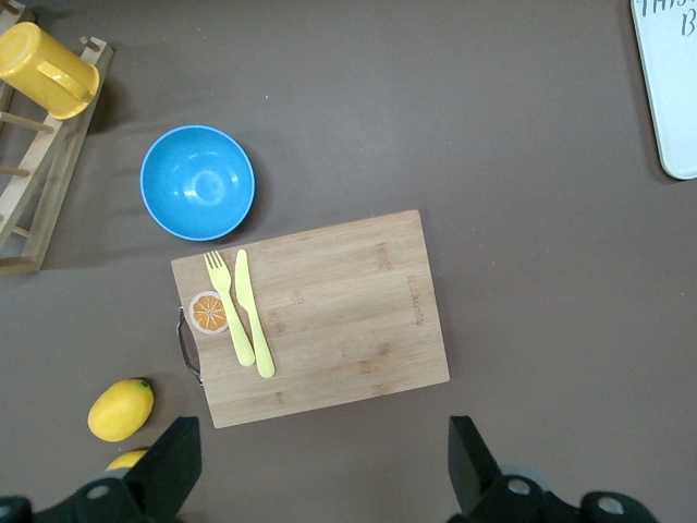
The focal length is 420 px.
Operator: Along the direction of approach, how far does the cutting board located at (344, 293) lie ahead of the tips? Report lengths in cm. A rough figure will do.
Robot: Roughly 39 cm ahead of the tips.
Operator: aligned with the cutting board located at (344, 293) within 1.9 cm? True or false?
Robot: True
